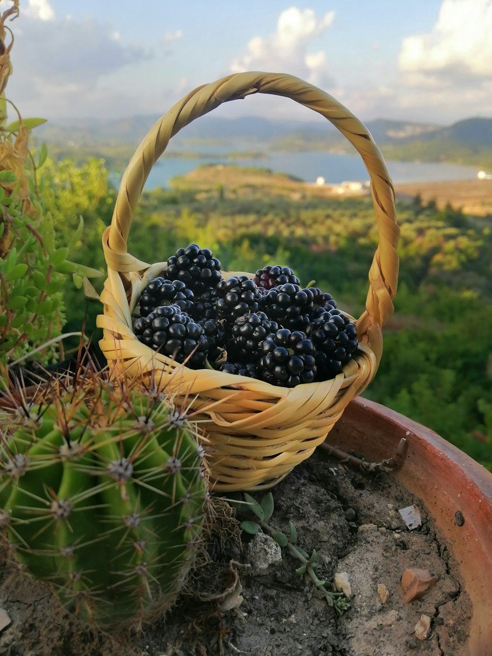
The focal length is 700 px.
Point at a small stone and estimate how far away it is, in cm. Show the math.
Location: (263, 554)
Endpoints: (261, 575), (264, 533)
Size in the image = sqrt((264 - 261)^2 + (575 - 533)^2) = 42 px
Actual size: about 1.5 cm
Depth = focal length * actual size / size in the image = 700 * 1.5 / 42 = 25.0 cm
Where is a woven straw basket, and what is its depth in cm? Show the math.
Location: (232, 400)
Endpoints: (242, 75), (252, 488)
Size in the image = sqrt((252 - 242)^2 + (488 - 75)^2) = 413 px
Actual size: about 14.5 cm
Depth = focal length * actual size / size in the image = 700 * 14.5 / 413 = 24.6 cm
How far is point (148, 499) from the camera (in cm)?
18.2
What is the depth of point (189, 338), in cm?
25.2
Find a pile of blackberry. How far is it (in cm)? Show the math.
Location: (243, 321)
Endpoints: (141, 297), (355, 348)
Size in the image = sqrt((355 - 141)^2 + (348 - 297)^2) = 220 px
Actual size: about 8.5 cm
Depth = focal length * actual size / size in the image = 700 * 8.5 / 220 = 27.0 cm
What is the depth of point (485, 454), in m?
0.388
